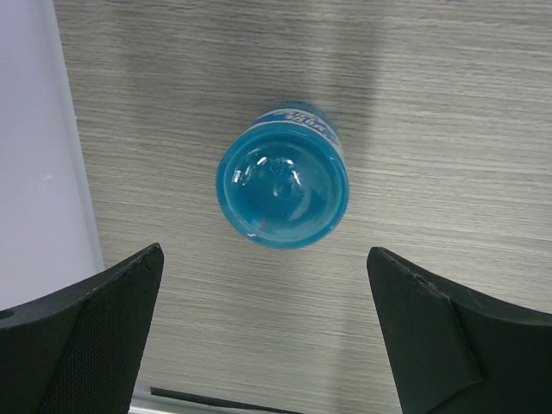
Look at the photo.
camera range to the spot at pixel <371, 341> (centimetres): 29.0
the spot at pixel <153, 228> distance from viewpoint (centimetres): 26.8
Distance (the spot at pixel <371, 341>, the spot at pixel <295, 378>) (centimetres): 8.7
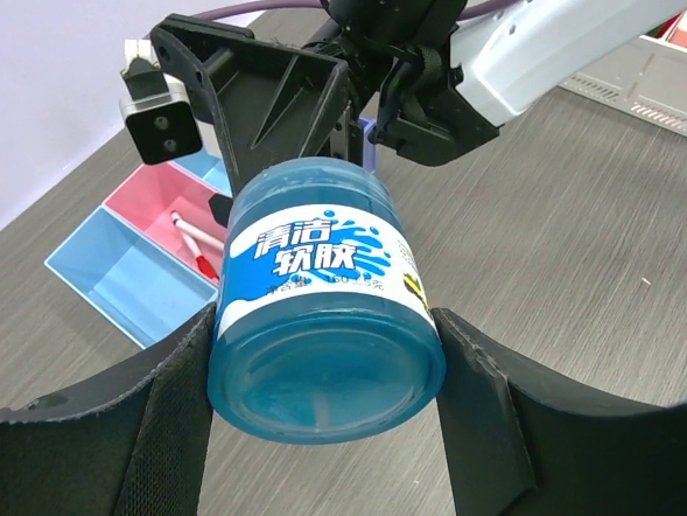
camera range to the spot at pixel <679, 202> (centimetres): 47.0
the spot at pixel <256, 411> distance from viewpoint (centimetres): 12.2
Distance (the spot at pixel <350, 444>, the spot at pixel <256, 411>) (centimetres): 28.8
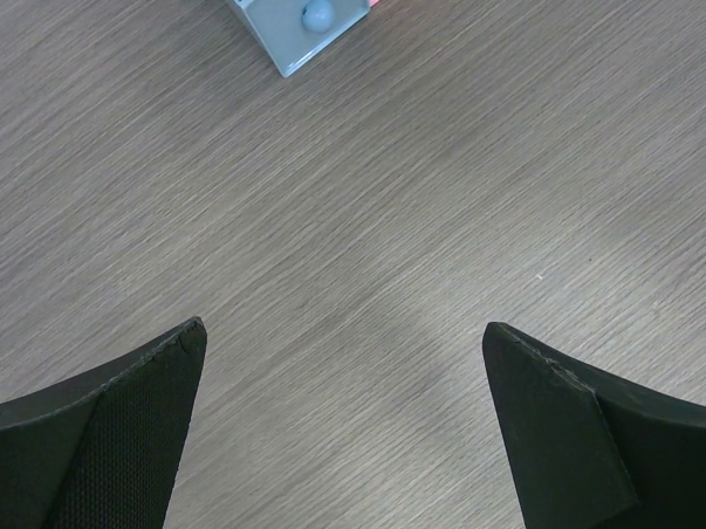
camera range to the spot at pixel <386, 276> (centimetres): 28.8
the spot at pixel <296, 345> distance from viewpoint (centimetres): 28.7
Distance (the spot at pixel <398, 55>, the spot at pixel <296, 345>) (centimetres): 20.1
